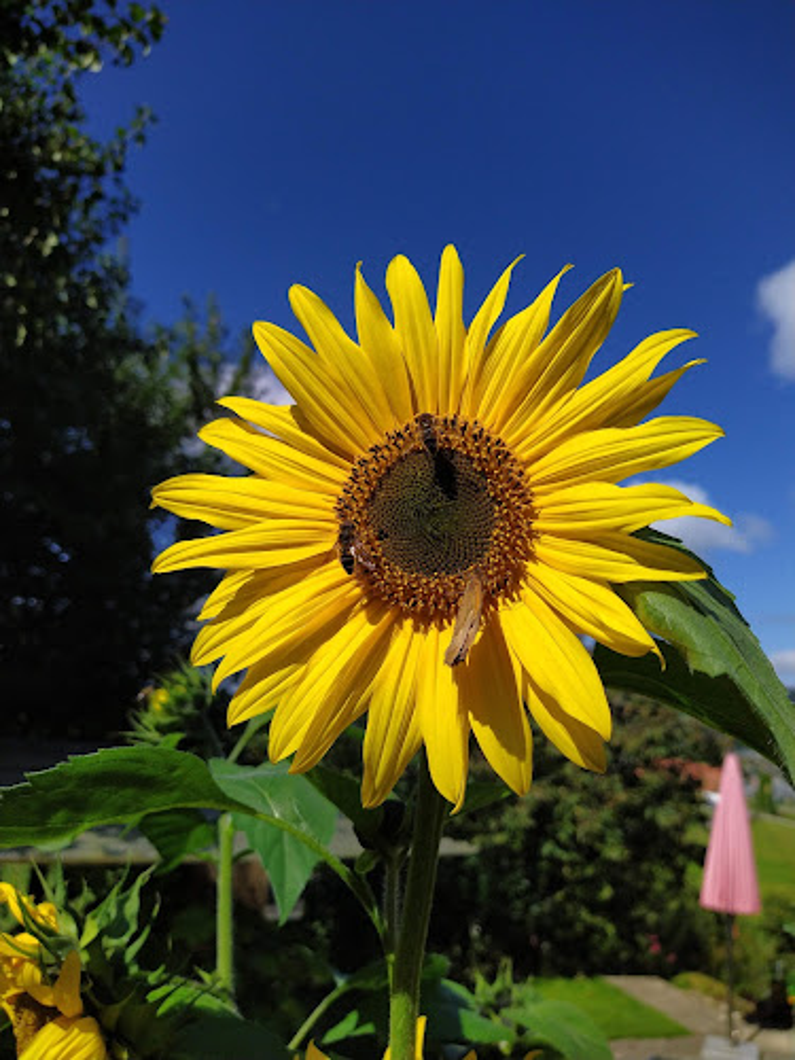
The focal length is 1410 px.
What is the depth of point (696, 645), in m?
0.617
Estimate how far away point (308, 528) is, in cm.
77.1
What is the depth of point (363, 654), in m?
0.730
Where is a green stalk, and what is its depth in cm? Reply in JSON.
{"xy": [225, 906], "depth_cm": 100.1}
